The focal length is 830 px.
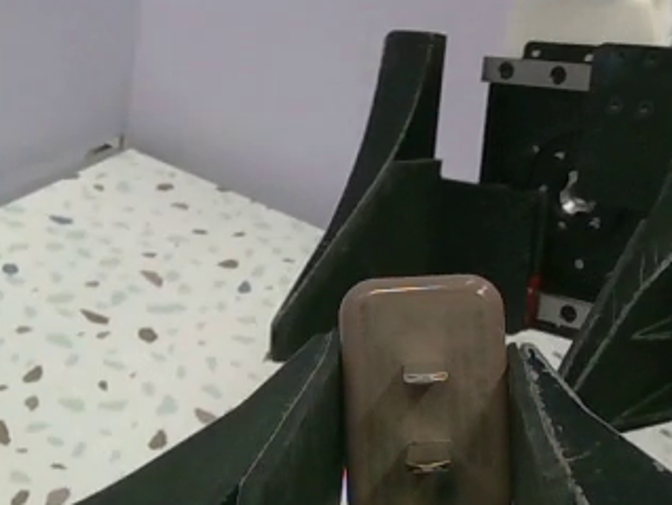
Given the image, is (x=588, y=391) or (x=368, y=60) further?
(x=368, y=60)

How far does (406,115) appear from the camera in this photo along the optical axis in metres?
0.271

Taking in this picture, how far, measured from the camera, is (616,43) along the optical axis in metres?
0.240

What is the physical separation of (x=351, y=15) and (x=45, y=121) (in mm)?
324

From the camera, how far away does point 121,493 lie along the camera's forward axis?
0.283ft

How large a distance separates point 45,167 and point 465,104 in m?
0.433

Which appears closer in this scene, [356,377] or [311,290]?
[356,377]

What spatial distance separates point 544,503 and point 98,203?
0.811 m

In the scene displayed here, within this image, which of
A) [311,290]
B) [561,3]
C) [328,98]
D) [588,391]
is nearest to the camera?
[588,391]

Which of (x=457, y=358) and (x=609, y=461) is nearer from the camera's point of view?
(x=609, y=461)

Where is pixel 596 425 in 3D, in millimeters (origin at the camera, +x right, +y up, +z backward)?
(31, -21, -96)

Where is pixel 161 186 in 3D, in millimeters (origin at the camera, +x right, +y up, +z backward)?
(-178, 70, -900)

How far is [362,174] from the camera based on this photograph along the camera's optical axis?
271 millimetres

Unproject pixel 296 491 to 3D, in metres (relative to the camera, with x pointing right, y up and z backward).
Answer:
(-0.004, -0.028, -0.099)

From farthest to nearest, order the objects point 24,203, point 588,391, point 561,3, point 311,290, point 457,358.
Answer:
point 24,203 → point 561,3 → point 311,290 → point 588,391 → point 457,358

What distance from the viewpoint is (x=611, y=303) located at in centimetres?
19.6

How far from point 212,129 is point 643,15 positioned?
74.4 centimetres

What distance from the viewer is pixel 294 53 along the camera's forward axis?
2.860ft

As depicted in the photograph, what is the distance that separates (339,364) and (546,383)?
0.112 feet

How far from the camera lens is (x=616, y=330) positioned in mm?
193

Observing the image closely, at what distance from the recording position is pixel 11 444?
57.5 centimetres

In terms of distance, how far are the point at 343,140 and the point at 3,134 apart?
324mm

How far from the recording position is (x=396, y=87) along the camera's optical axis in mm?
277
